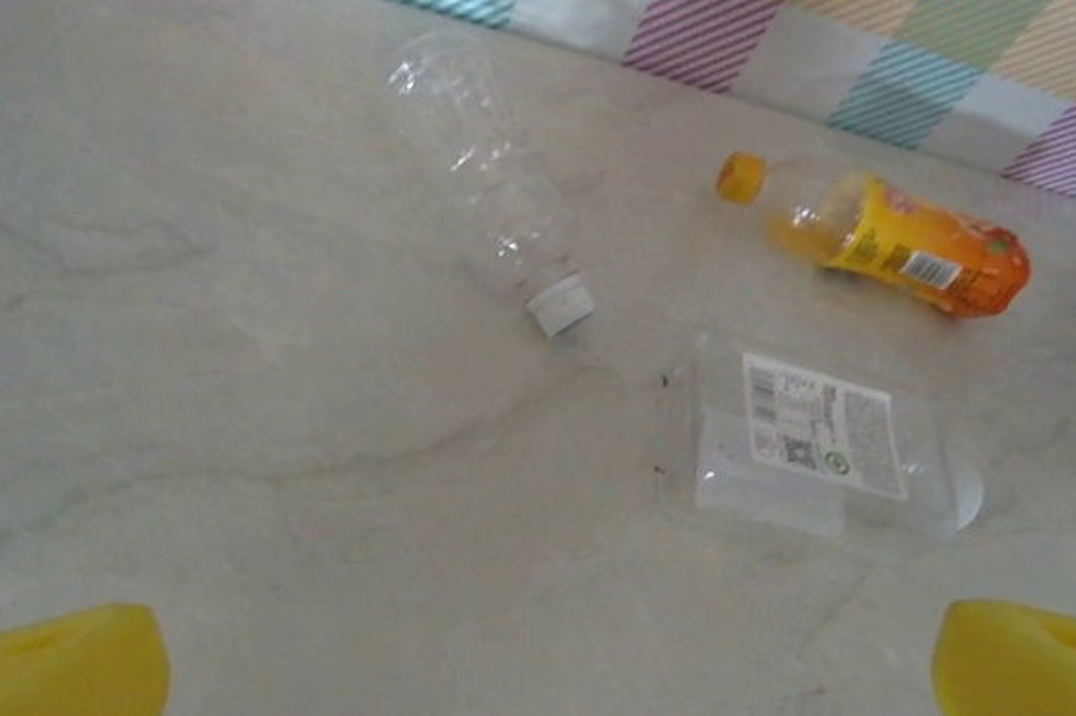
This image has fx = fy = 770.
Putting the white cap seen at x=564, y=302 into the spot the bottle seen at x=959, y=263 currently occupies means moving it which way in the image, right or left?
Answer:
right
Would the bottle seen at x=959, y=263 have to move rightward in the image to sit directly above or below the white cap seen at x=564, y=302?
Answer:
no
